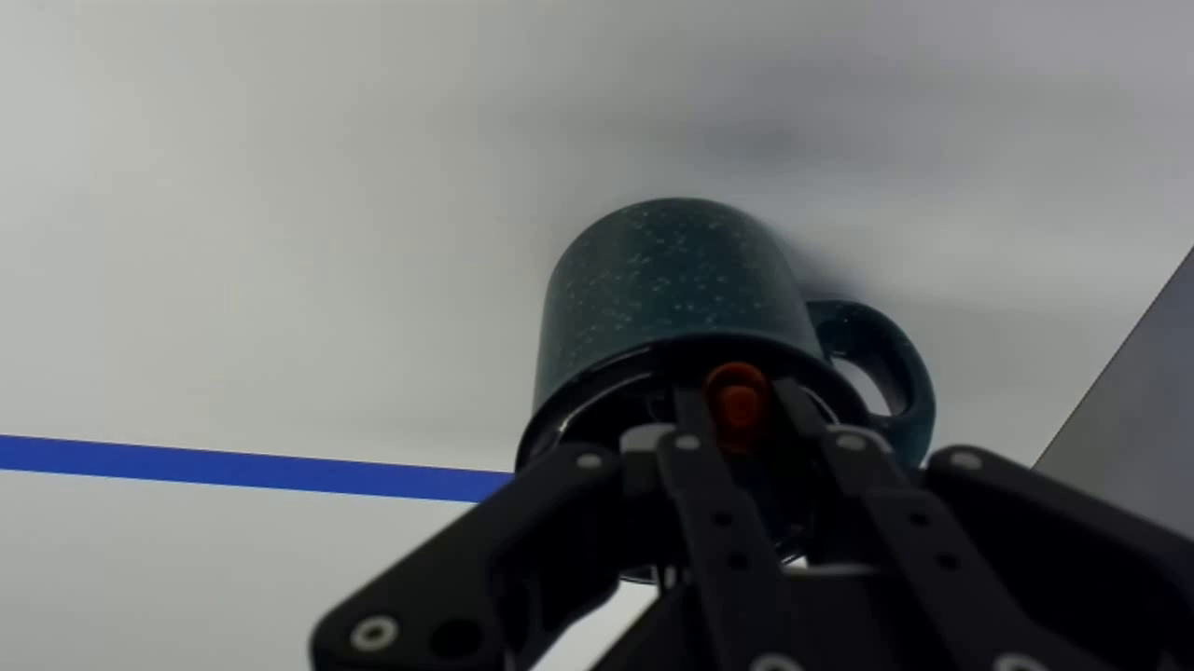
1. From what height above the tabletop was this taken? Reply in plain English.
The camera is at 0.223 m.
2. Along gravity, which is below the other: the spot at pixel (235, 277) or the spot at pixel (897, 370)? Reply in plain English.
The spot at pixel (235, 277) is lower.
